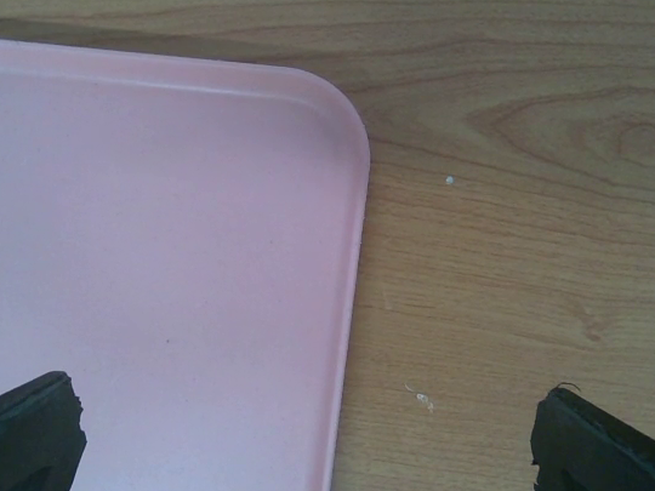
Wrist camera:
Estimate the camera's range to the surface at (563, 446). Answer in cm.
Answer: I'd say 8.3 cm.
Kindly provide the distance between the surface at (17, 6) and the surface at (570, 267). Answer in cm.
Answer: Roughly 24.8 cm in a straight line.
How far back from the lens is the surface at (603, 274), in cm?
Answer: Roughly 18.5 cm.
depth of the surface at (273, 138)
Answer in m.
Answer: The surface at (273, 138) sits about 0.185 m away.
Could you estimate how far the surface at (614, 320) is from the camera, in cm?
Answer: 18.4 cm, roughly.
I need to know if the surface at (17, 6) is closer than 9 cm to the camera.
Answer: no
